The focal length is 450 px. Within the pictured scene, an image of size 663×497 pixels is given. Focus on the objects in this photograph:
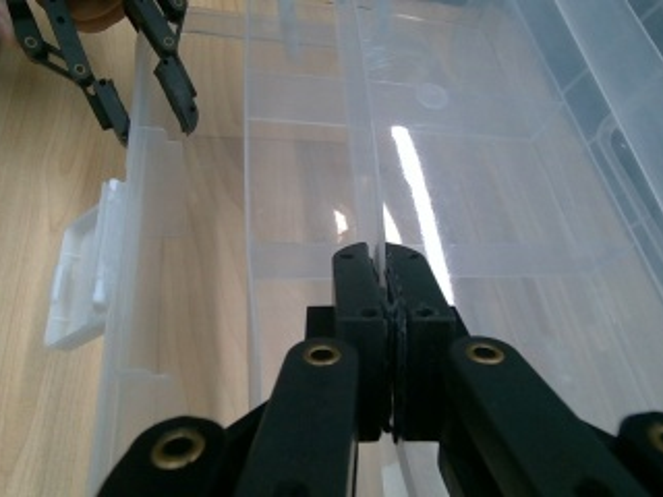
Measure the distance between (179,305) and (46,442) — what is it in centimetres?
9.8

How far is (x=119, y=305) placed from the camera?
18.1 centimetres

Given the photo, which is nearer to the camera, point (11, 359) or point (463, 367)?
point (463, 367)

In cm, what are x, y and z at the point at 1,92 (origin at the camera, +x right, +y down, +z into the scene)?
(-24.8, -11.7, 33.8)

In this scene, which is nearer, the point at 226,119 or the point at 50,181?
the point at 50,181

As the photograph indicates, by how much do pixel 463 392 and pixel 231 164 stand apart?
31.1 cm

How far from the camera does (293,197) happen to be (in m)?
0.34

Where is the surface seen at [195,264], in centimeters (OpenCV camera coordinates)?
(-9.1, 1.0, 30.3)

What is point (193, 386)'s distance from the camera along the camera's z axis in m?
0.26

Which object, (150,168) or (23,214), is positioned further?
(23,214)

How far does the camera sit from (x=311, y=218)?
1.115 ft

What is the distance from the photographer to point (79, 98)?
1.152ft

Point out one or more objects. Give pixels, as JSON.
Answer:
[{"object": "clear tray", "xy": [361, 156]}, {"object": "open clear plastic box", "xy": [564, 208]}]

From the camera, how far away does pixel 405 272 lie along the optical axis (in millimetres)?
98

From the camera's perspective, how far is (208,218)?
0.32m

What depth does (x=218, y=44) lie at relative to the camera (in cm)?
41.6

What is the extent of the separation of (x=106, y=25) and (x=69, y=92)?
10.4 cm

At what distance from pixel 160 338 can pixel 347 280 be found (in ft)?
0.70
